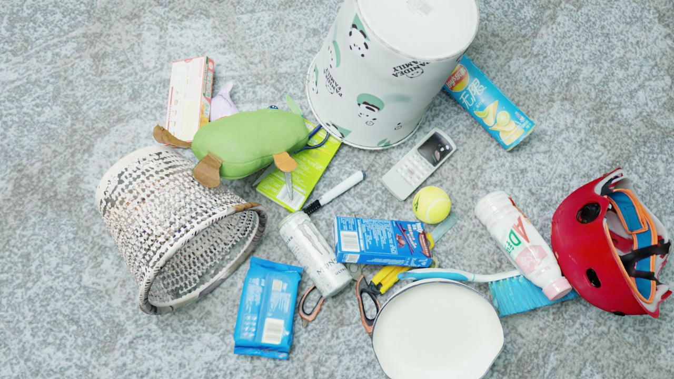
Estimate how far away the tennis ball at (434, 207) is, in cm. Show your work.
Opposite edges: (412, 205), (451, 205)
Physical size parallel to the image plane ~ 6.7 cm
Apparent size = 451 - 412 = 39 px
Focal length ~ 480 px
Depth = focal length * physical size / apparent size = 480 * 6.7 / 39 = 82.5 cm
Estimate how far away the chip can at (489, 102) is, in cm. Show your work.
Opposite edges: (453, 70), (523, 139)
Physical size parallel to the image plane ~ 18.0 cm
Apparent size = sqrt((523 - 453)**2 + (139 - 70)**2) = 98 px
Depth = focal length * physical size / apparent size = 480 * 18.0 / 98 = 88.2 cm
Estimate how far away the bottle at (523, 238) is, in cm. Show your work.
Opposite edges: (485, 195), (561, 297)
Physical size parallel to the image plane ~ 21.2 cm
Apparent size = sqrt((561 - 485)**2 + (297 - 195)**2) = 127 px
Depth = focal length * physical size / apparent size = 480 * 21.2 / 127 = 80.1 cm
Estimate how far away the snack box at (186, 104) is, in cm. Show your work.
Opposite edges: (197, 56), (187, 142)
Physical size parallel to the image plane ~ 15.0 cm
Apparent size = sqrt((197 - 187)**2 + (142 - 56)**2) = 87 px
Depth = focal length * physical size / apparent size = 480 * 15.0 / 87 = 82.8 cm
